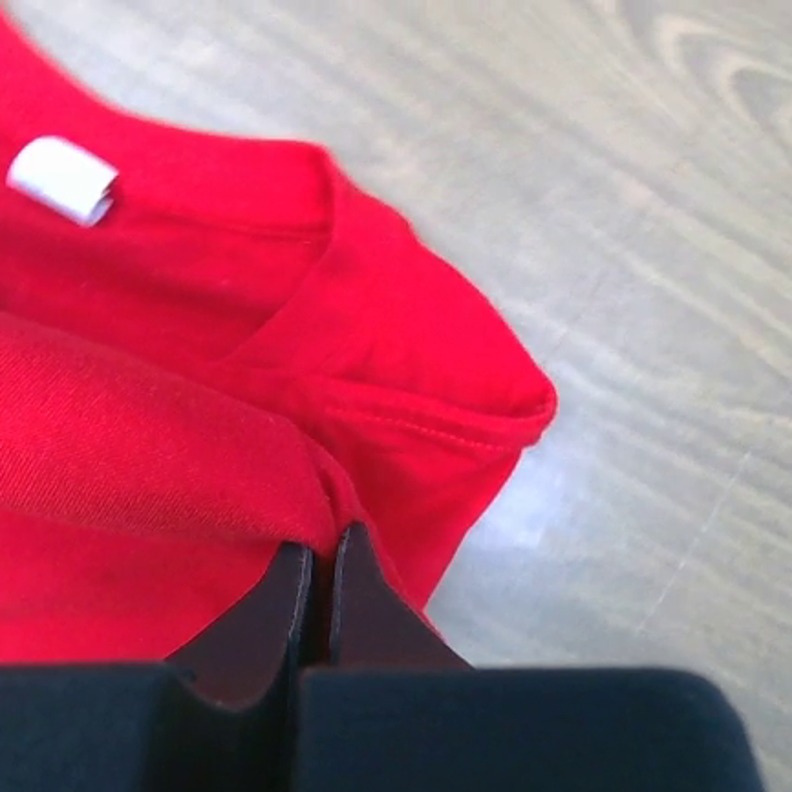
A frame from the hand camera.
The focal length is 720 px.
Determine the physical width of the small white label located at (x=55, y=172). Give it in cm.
1.8 centimeters
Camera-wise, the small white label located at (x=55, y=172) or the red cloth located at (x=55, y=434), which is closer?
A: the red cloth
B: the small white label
A
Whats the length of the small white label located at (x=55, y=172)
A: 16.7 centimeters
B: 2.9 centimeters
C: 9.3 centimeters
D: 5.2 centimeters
B
